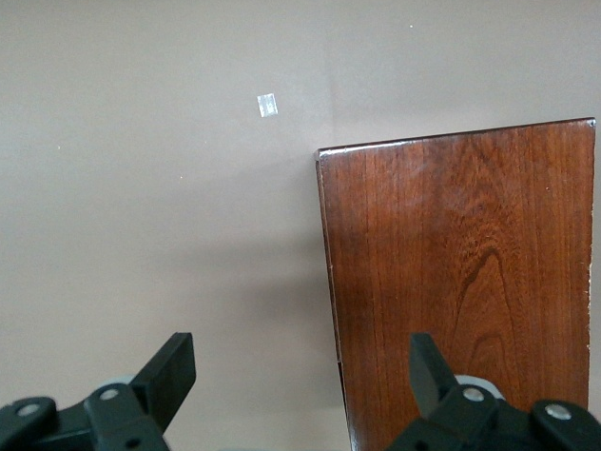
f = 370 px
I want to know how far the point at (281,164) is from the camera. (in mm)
545 mm
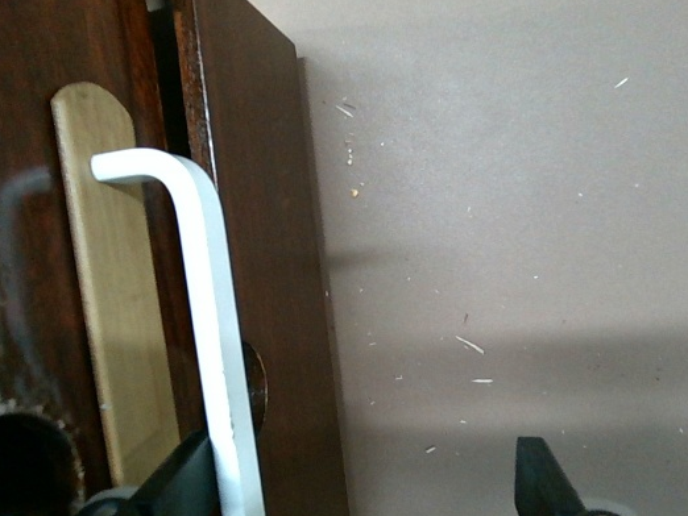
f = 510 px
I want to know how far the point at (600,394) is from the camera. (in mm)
254 mm
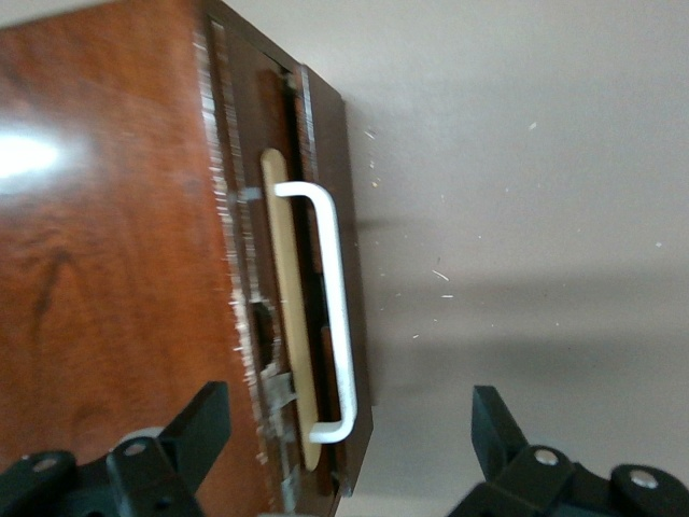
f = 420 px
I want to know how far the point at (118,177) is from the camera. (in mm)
204 mm
